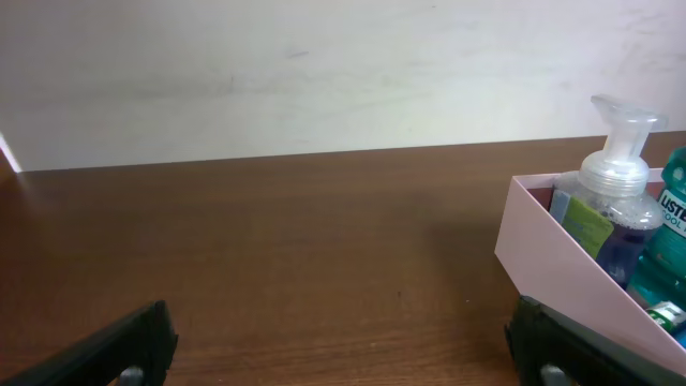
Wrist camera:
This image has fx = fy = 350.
* **the teal bottle lateral offset (inches):** right: 10
